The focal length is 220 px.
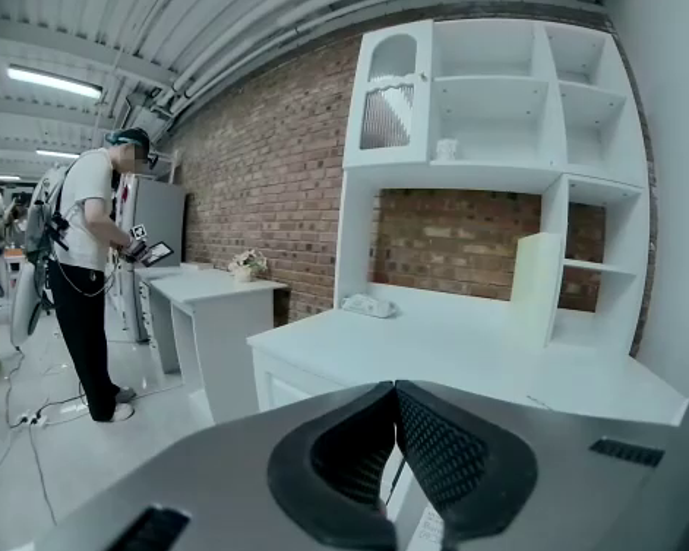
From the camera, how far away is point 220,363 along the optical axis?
3.212ft

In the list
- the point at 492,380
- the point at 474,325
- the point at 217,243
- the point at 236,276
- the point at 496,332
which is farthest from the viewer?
the point at 217,243

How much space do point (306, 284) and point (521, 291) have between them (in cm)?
104.2

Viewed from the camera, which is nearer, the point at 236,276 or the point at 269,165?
the point at 236,276

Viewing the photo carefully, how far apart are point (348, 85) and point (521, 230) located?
120.7 centimetres

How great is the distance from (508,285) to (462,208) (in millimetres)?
376

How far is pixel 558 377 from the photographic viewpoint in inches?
12.10

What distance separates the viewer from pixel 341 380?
37.7 centimetres

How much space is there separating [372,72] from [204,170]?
186.5 cm

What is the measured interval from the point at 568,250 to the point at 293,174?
1.46m

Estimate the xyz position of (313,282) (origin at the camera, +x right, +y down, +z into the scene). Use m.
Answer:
(-0.170, 0.040, 1.236)

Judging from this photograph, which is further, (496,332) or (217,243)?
(217,243)

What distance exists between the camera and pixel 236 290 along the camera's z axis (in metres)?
1.06

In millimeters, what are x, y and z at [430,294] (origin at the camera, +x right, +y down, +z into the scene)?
(341, 76, 829)

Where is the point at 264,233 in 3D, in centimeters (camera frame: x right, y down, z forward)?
(-52.7, -27.4, 143.0)

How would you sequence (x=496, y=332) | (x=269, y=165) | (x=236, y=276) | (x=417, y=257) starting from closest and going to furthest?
(x=496, y=332) → (x=417, y=257) → (x=236, y=276) → (x=269, y=165)

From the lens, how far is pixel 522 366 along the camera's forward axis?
374 mm

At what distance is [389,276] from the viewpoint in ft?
3.29

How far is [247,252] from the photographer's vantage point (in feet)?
4.28

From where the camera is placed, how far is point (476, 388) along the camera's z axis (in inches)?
12.78

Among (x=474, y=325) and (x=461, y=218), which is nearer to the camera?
(x=474, y=325)

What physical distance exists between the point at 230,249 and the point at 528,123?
6.341ft

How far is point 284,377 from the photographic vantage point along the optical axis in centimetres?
46.6
